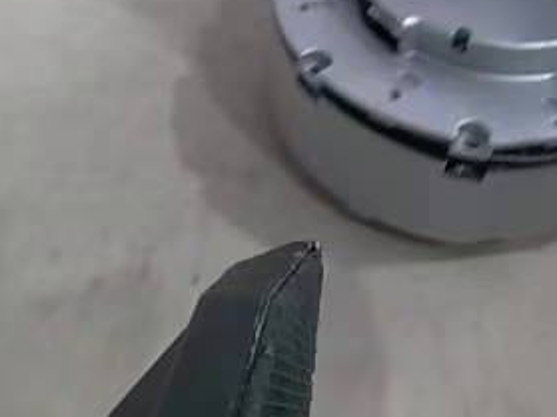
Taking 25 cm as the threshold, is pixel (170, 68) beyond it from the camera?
no
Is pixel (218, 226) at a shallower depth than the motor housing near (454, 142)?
no
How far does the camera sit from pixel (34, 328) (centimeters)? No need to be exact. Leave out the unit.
15
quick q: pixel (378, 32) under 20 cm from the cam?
yes
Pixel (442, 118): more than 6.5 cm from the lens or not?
yes
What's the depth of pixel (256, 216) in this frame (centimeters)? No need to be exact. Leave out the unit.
17
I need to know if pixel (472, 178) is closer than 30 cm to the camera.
yes
